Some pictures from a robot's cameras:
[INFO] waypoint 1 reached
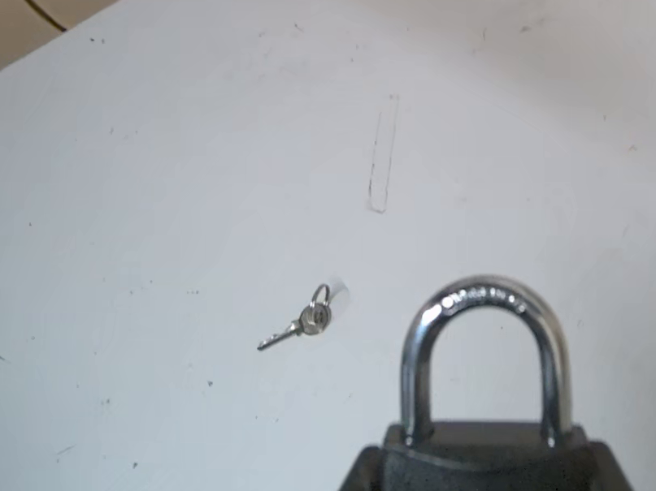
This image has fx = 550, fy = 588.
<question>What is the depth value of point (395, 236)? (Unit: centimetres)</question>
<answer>about 33 cm</answer>
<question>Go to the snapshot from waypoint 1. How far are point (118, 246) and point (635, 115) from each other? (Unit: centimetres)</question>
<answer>about 33 cm</answer>
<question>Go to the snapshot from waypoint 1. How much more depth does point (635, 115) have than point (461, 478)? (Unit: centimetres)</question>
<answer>about 22 cm</answer>
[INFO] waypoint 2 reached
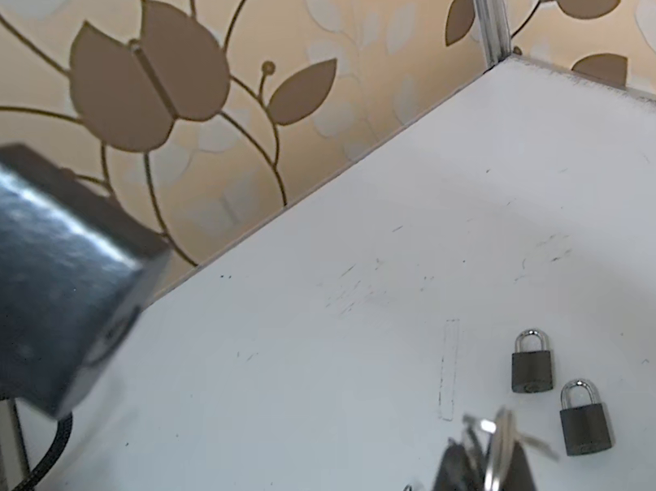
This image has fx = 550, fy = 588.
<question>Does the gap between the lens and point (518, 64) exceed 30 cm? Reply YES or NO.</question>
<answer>YES</answer>
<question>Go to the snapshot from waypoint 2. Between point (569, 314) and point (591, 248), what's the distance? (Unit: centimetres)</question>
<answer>about 8 cm</answer>
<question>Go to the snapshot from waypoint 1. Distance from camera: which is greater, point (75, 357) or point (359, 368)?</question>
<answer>point (75, 357)</answer>
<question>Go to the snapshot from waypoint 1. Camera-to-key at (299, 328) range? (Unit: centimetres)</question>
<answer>about 32 cm</answer>
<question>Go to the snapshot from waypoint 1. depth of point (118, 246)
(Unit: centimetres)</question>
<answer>about 39 cm</answer>
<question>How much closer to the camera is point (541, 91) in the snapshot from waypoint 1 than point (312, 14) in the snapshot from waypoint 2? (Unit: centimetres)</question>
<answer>36 cm</answer>
